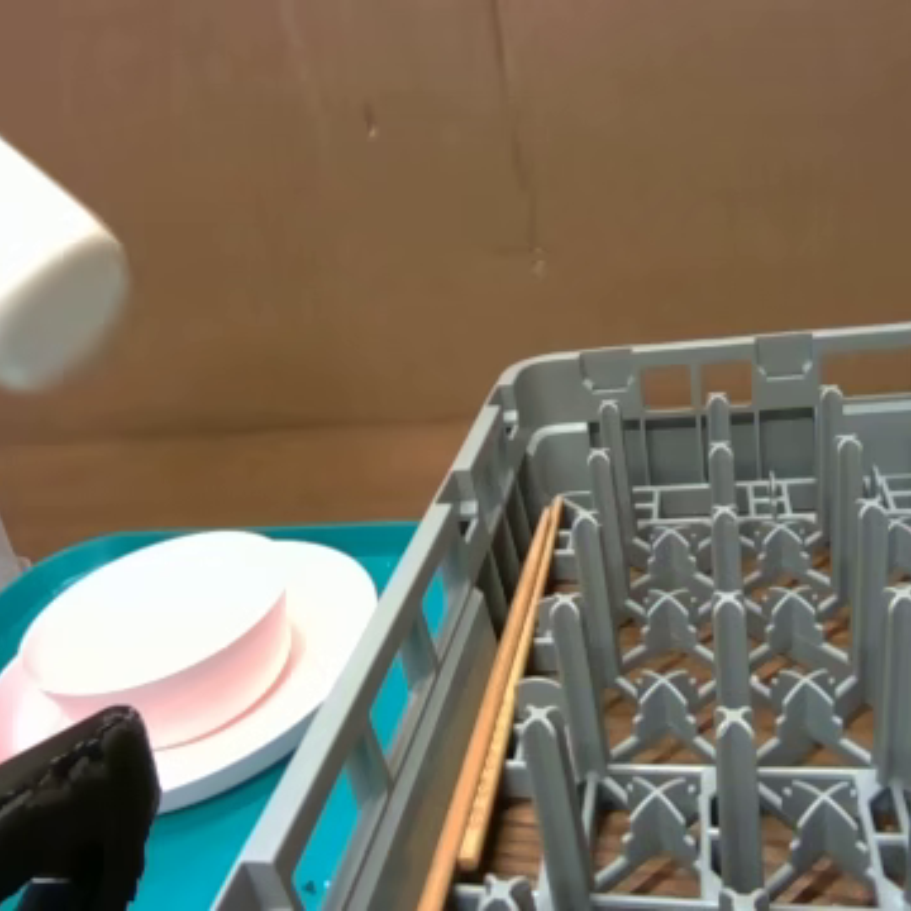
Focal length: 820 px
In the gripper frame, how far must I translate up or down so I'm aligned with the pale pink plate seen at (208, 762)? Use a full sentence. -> The TCP, moving up or down in the tool frame to center on the pale pink plate seen at (208, 762), needs to go 7.1 in down.
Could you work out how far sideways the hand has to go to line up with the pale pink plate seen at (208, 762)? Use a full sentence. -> The sideways correction needed to align the end effector with the pale pink plate seen at (208, 762) is 5.3 in left.
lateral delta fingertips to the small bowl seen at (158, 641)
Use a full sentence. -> Lining my fingers up with the small bowl takes a sideways move of 6.5 in left.
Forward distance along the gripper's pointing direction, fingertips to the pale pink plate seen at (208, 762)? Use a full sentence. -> Only counting the approach direction, the pale pink plate seen at (208, 762) is forward of the fingertip plane by 6.9 in.
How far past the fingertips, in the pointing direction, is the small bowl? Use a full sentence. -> Along the tool axis, the small bowl sits beyond the tool tip by 8.3 in.
